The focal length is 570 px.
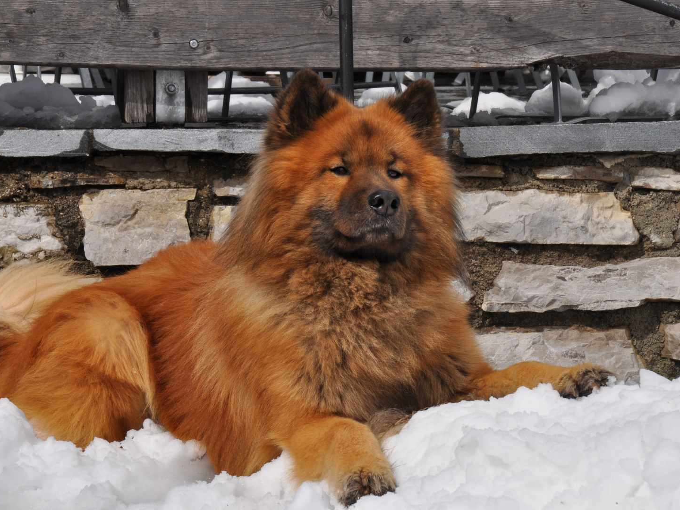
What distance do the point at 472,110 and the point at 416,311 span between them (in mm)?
1703

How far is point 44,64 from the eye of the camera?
2745 millimetres

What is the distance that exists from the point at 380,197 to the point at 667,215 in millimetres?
1809

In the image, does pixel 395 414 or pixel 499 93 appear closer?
pixel 395 414

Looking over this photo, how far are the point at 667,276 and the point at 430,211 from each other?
4.93 feet

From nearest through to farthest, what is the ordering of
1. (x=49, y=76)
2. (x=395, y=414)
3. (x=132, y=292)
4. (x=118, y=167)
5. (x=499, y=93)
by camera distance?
1. (x=395, y=414)
2. (x=132, y=292)
3. (x=118, y=167)
4. (x=499, y=93)
5. (x=49, y=76)

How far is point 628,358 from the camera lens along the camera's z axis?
113 inches

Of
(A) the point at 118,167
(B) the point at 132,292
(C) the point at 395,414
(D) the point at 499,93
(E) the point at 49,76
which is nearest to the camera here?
(C) the point at 395,414

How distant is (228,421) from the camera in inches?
80.9

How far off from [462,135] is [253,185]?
1.16m

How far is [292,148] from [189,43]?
103 centimetres

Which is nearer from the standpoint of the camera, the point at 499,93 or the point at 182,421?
the point at 182,421

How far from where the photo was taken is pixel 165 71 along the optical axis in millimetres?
2793

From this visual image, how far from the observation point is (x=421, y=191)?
84.6 inches

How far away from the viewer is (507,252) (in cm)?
293

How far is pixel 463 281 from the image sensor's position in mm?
2318

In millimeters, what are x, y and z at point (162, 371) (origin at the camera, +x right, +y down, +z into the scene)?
(-691, 454, 2232)

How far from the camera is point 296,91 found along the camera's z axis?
6.73ft

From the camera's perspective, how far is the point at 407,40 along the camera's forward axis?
282 cm

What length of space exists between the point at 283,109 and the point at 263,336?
0.83 m

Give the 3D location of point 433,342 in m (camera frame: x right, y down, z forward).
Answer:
(0.33, 0.31, 2.00)

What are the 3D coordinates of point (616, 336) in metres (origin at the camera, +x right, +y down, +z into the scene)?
(1.41, 0.42, 2.89)

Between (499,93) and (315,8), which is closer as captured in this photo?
(315,8)
